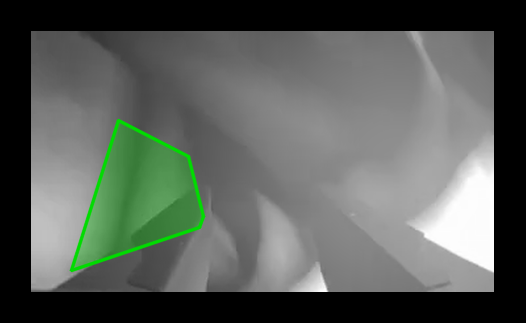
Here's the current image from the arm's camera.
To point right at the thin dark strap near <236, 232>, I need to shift 0.5 cm left and 7.6 cm down.
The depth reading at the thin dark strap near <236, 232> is 23.0 cm.
